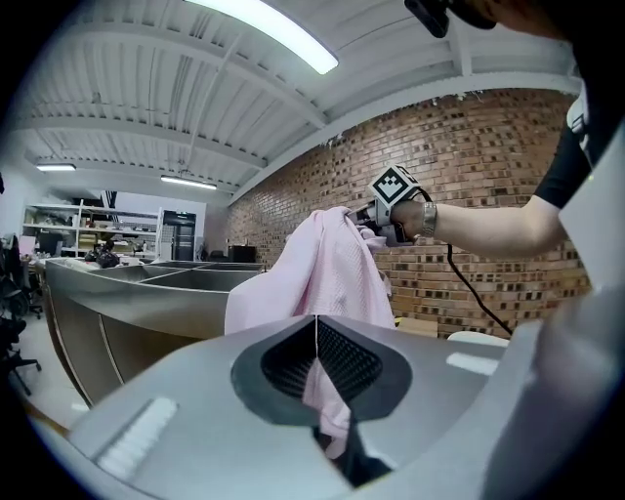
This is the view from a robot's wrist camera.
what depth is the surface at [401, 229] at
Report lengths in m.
~0.297 meters
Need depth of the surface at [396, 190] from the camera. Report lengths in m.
~0.280 meters
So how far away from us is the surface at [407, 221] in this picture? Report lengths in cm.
~28.3 centimeters
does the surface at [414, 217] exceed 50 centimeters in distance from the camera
no
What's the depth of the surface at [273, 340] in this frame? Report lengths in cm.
~6.9 centimeters
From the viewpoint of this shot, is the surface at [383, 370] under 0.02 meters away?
no
